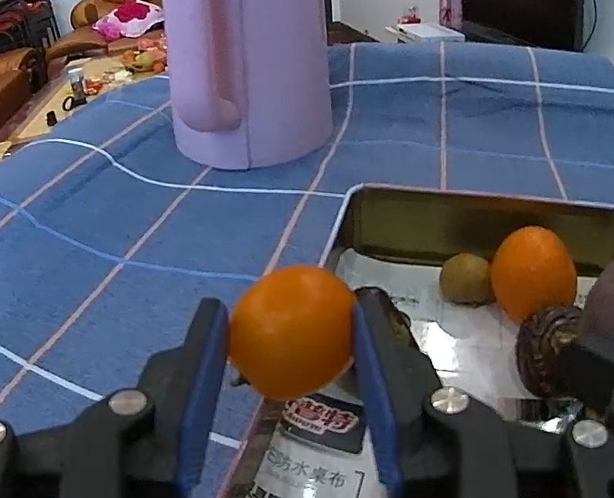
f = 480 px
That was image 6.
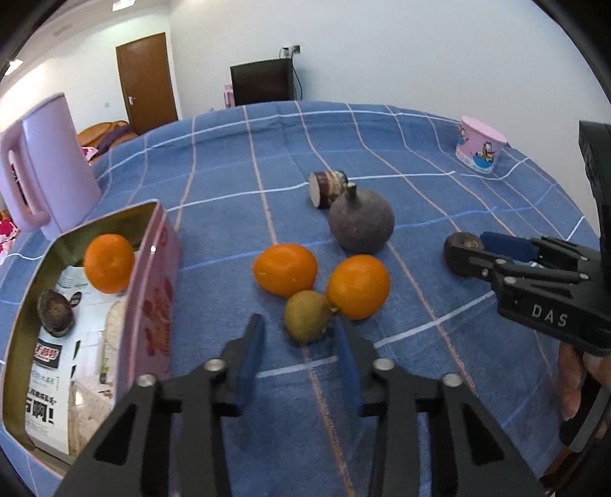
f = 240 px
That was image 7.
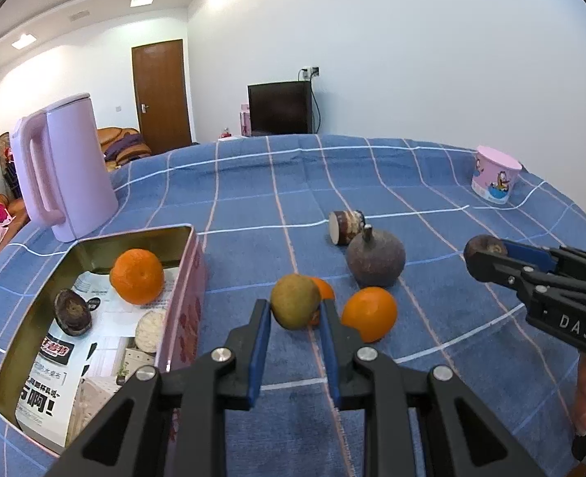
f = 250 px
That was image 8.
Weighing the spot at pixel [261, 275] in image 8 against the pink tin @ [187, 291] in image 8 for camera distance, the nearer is the pink tin @ [187, 291] in image 8.
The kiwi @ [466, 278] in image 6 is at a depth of twenty-one centimetres.
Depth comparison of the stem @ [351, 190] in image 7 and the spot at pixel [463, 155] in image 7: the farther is the spot at pixel [463, 155] in image 7.
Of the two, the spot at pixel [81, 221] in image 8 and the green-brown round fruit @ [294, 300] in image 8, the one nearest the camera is the green-brown round fruit @ [294, 300] in image 8.
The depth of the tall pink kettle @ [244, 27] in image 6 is twenty-nine centimetres.
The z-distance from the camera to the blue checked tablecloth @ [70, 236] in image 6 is twenty-seven centimetres.
